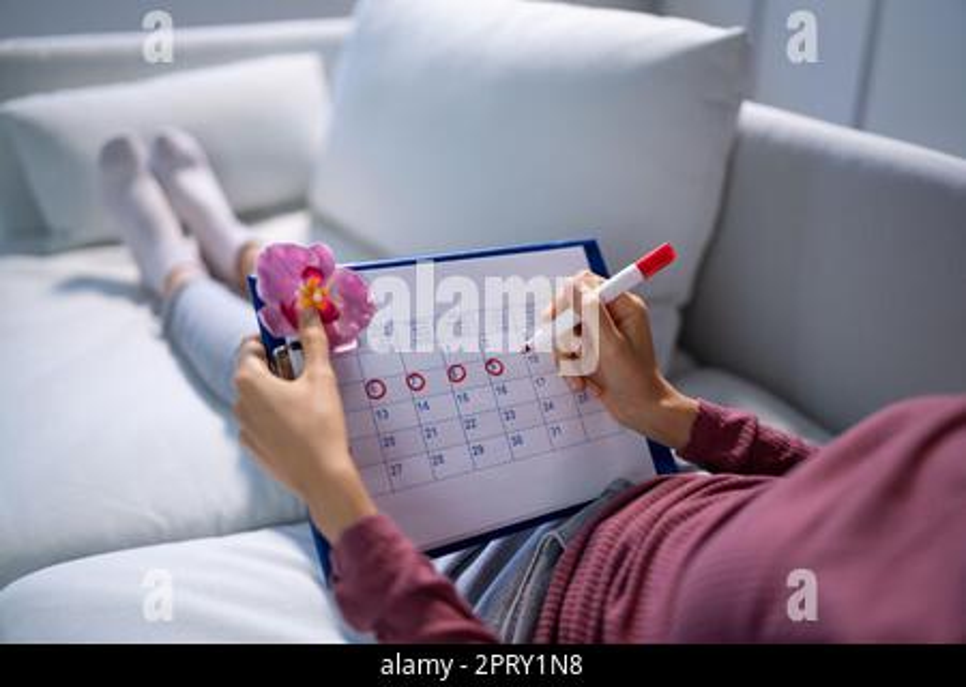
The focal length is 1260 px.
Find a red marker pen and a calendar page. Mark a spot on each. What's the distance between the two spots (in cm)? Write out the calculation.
Red marker pen: pixel (608, 293), depth: about 91.6 cm
Calendar page: pixel (475, 411), depth: about 92.3 cm
Offset across the image: about 13.0 cm
Depth offset = 92.3 - 91.6 = 0.7 cm
Distance = sqrt(offset across the image^2 + depth offset^2) = sqrt(13.0^2 + 0.7^2) = 13.0 cm
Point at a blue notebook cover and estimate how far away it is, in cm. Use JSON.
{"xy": [529, 247], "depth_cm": 99.1}
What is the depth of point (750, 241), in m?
1.21
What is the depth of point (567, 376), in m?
0.95
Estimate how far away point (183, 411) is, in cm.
113.9
